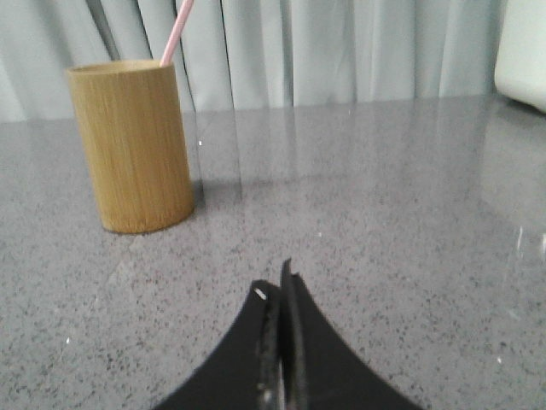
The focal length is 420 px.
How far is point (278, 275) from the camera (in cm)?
28.1
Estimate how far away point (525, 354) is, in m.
0.208
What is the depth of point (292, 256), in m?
0.301
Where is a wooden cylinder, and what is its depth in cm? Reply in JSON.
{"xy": [125, 100], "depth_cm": 30.5}
